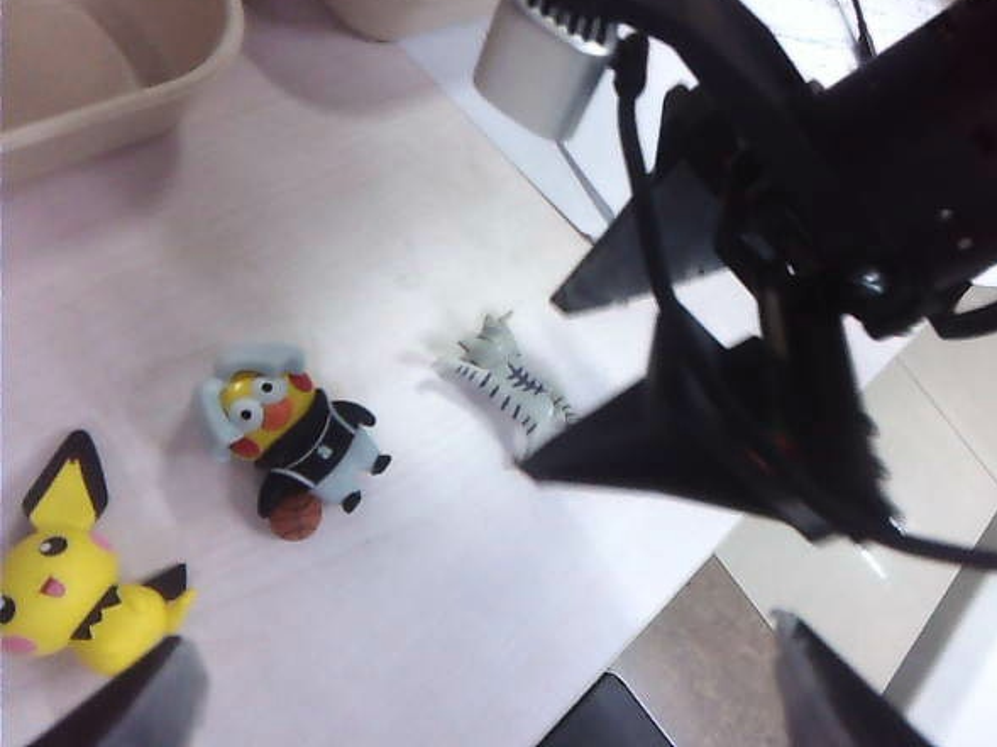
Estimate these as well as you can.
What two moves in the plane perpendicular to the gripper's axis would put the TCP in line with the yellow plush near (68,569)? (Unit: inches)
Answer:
4.7 inches left, then 2.7 inches down
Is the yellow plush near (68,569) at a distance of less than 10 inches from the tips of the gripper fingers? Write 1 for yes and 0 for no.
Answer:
1
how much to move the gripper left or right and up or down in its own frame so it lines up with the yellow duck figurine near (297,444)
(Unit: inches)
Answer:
2.8 inches left, then 2.5 inches down
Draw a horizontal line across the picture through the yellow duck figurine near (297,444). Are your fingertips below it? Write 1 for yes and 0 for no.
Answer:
1
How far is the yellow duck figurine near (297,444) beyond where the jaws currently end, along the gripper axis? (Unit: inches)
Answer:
approx. 5.0 inches
